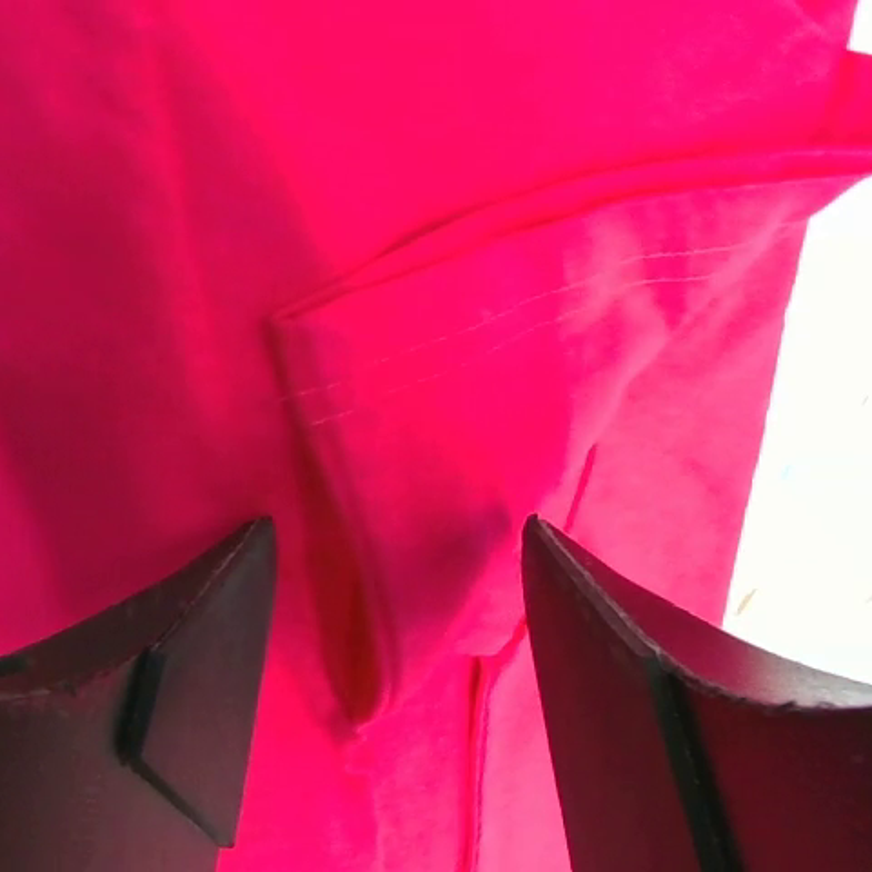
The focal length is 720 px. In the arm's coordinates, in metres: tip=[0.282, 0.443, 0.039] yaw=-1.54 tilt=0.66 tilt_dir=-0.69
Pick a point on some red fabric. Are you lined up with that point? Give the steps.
Red fabric: pixel (407, 277)
Where the gripper would land, going straight down: (377, 513)
Offset right in the picture: about 0.008 m
Offset up in the picture: about 0.051 m
Picture right, in the arm's axes = (cos(yaw), sin(yaw)) = (cos(-1.54), sin(-1.54)) = (0.031, -1.000)
Picture up, in the arm's axes = (-sin(yaw), cos(yaw)) = (1.000, 0.031)
Move = offset right * picture right + offset up * picture up = 0.008 * (0.031, -1.000) + 0.051 * (1.000, 0.031) = (0.051, -0.006) m
Target = tip + move = (0.282, 0.443) + (0.051, -0.006) = (0.333, 0.437) m
Length of the move = sqrt(0.051^2 + (-0.006)^2) = 0.051 m
Lined up (within 0.02 m)? 0.051 >= 0.02, so no
